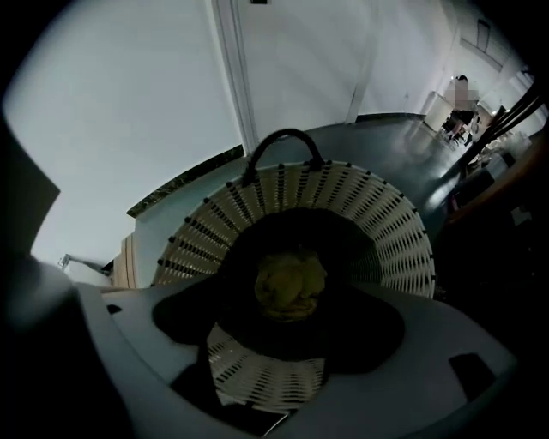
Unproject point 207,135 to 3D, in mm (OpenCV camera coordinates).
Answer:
(-358, -441, 588)

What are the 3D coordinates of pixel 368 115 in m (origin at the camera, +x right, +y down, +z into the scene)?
(0.991, -1.055, 0.959)

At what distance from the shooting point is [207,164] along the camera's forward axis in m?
0.731

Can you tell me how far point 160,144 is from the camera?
0.482 metres

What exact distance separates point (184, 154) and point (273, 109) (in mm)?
574

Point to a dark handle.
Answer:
(286, 133)

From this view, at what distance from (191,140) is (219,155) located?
0.193 meters

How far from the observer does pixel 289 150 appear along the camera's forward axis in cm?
78.6

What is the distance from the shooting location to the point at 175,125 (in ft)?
1.505

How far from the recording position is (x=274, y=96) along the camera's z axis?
0.568m

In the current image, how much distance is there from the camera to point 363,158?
0.748 m

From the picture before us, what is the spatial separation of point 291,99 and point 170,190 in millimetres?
954

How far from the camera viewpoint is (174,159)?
58.9cm

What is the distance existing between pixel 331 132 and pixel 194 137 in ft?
3.188

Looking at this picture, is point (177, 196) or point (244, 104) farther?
point (177, 196)

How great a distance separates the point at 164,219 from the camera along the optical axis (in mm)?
655

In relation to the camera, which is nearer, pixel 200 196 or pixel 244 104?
pixel 244 104

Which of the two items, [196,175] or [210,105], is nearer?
[210,105]
